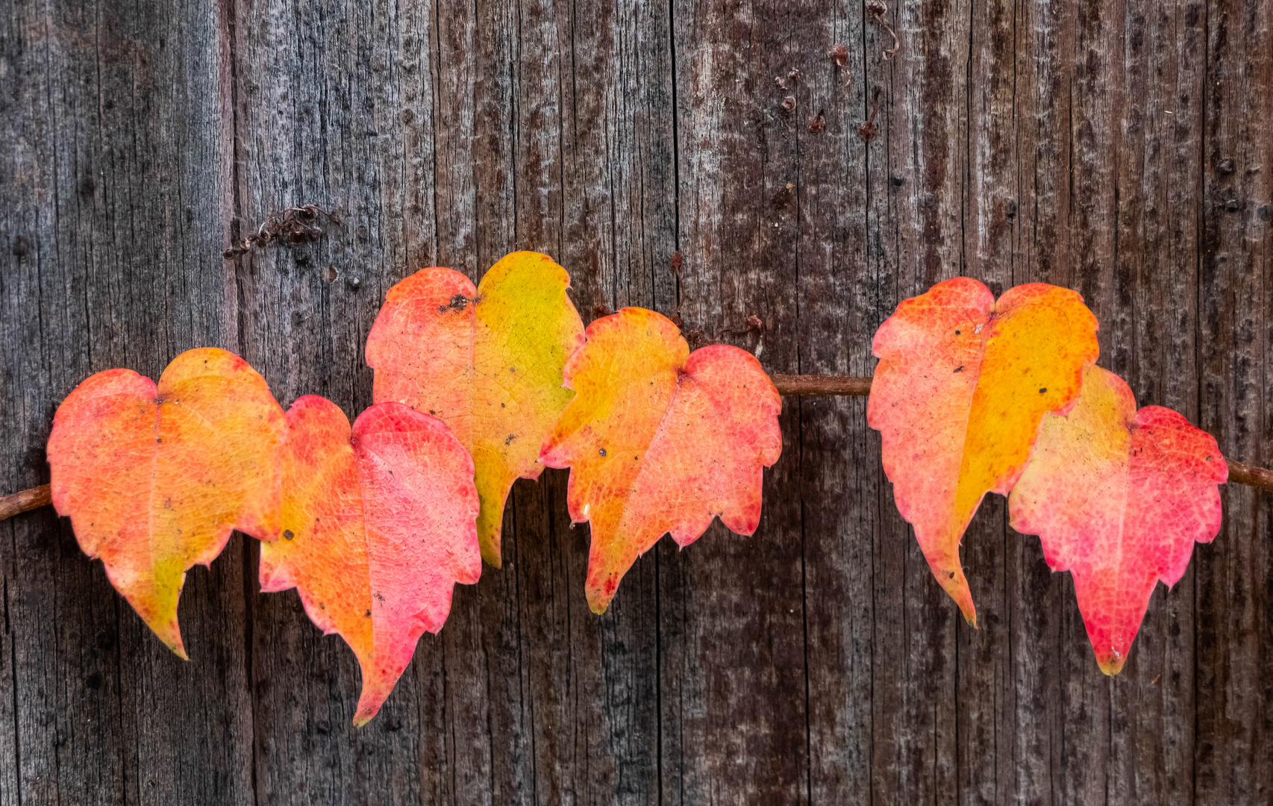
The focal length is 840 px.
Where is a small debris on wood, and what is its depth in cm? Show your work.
Location: (285, 228)
Opposite edges: (221, 254), (337, 212)
Apparent span = sqrt((337 - 221)**2 + (254 - 212)**2) = 123 px
Actual span ~ 2.5 cm
Distance from the camera = focal length * actual span / apparent span = 840 * 2.5 / 123 = 17.1 cm
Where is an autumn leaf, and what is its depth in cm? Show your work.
Location: (969, 400)
Opposite edges: (921, 548), (1020, 286)
Apparent span = sqrt((1020 - 921)**2 + (548 - 286)**2) = 280 px
Actual span ~ 4.3 cm
Distance from the camera = focal length * actual span / apparent span = 840 * 4.3 / 280 = 12.9 cm
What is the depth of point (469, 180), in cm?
17.1
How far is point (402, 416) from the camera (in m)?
0.140
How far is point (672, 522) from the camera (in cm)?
13.9
